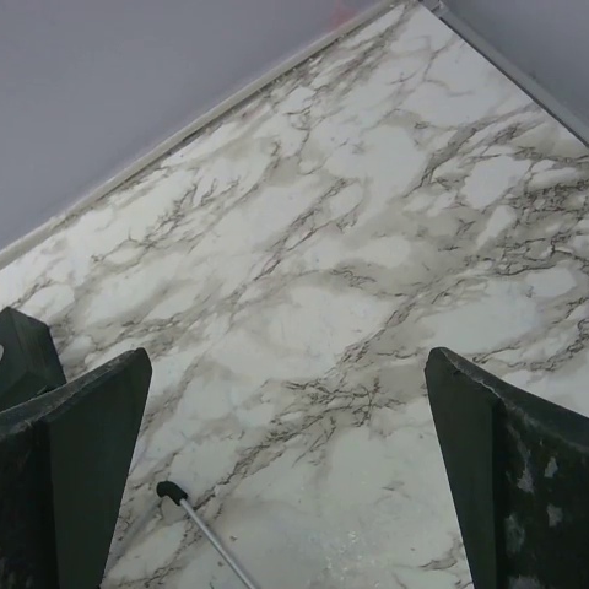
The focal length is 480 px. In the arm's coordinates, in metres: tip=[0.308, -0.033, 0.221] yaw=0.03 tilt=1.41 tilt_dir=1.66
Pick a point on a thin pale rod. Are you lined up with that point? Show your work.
Thin pale rod: at (172, 493)
Where the gripper would land, going straight down: (424, 474)
Gap right in the image ≈ -0.190 m
Gap up in the image ≈ 0.000 m
Image right, in the arm's axes = (cos(yaw), sin(yaw)) = (cos(0.03), sin(0.03)) = (1.000, 0.030)
Image up, in the arm's axes = (-sin(yaw), cos(yaw)) = (-0.030, 1.000)
Move = gap right × image right + gap up × image up = -0.190 × (1.000, 0.030) + 0.000 × (-0.030, 1.000) = (-0.190, -0.006) m
Target = tip + move = (0.308, -0.033) + (-0.190, -0.006) = (0.118, -0.039) m
Length of the move = √((-0.190)² + (-0.006)²) = 0.190 m
Lined up (within 0.02 m)? 0.190 ≥ 0.02, so no
